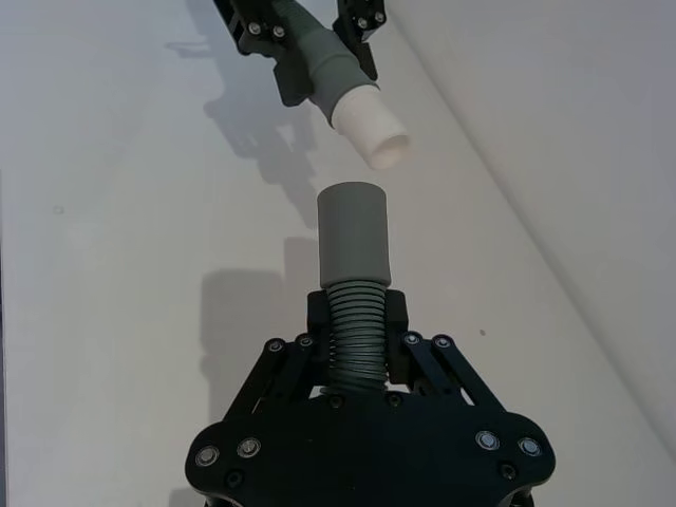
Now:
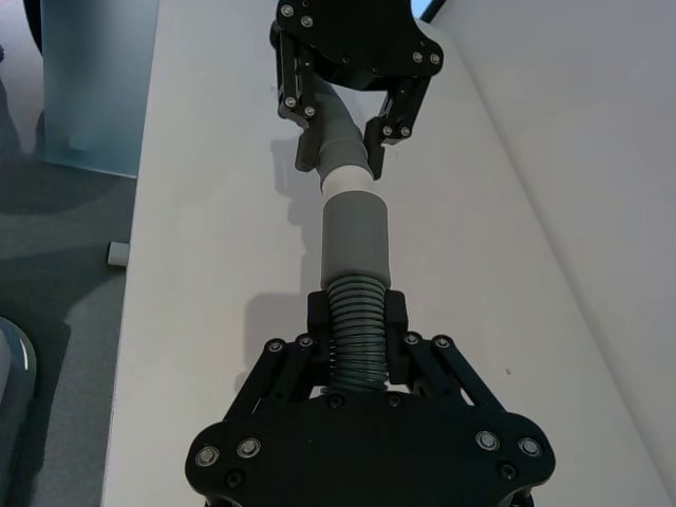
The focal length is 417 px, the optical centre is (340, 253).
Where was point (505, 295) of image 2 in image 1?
[463, 250]
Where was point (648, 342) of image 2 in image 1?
[606, 274]
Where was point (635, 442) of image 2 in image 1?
[608, 377]
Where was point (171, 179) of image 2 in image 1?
[48, 175]
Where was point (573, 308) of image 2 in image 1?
[531, 252]
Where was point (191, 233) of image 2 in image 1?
[86, 240]
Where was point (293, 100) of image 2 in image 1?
moved
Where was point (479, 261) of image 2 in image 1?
[430, 218]
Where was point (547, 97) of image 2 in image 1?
[475, 31]
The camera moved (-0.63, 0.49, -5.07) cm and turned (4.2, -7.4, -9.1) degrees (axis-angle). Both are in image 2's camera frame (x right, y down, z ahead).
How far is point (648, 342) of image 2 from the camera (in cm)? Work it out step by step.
Same point in image 1: (606, 274)
Lens distortion: small
Without the rotation = (606, 274) rotated by (-4.2, 7.4, 9.1) degrees = (682, 360)
Disparity in x = 682 - 648 = 34 px
Pixels from centre = 682 - 340 = 342 px
Depth = (focal length · move right - pixels from centre · move ahead) / disparity = (417 · (-0.63) - 342 · (-5.07)) / 34 = (-262.71 - (-1733.94)) / 34 = 1471.23 / 34 = 43.3 cm
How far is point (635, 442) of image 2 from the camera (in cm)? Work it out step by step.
Same point in image 1: (608, 377)
Lens distortion: small
Without the rotation = (608, 377) rotated by (-4.2, 7.4, 9.1) degrees = (672, 477)
Disparity in x = 672 - 635 = 37 px
Pixels from centre = 672 - 340 = 332 px
Depth = (focal length · move right - pixels from centre · move ahead) / disparity = (417 · (-0.63) - 332 · (-5.07)) / 37 = (-262.71 - (-1683.24)) / 37 = 1420.53 / 37 = 38.4 cm
